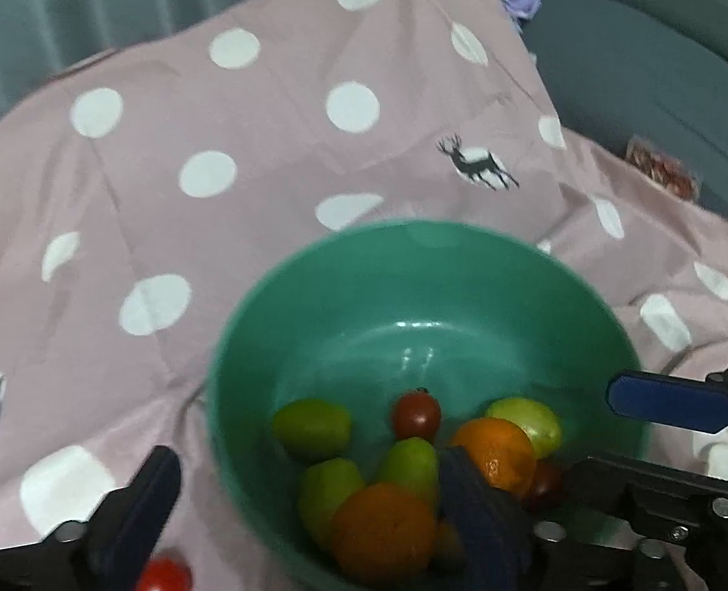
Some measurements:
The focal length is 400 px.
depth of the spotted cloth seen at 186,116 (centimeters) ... 42.8
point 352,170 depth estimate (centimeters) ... 45.1
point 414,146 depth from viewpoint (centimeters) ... 48.1
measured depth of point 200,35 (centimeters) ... 43.0
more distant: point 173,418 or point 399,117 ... point 399,117
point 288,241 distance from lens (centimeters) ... 35.6
